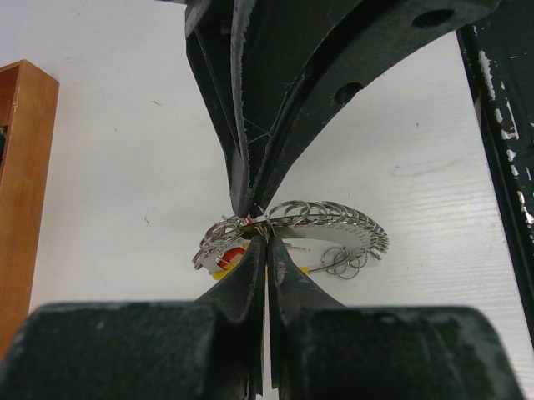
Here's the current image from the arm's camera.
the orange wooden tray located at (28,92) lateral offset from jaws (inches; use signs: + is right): -11
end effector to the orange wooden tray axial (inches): 10
